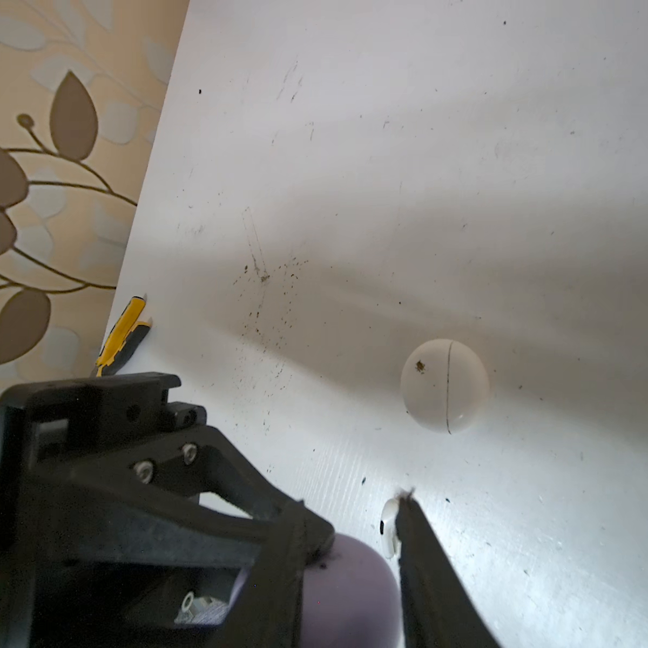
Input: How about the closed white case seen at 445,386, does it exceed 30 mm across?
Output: yes
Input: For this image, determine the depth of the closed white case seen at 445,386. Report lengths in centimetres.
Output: 19.4 cm
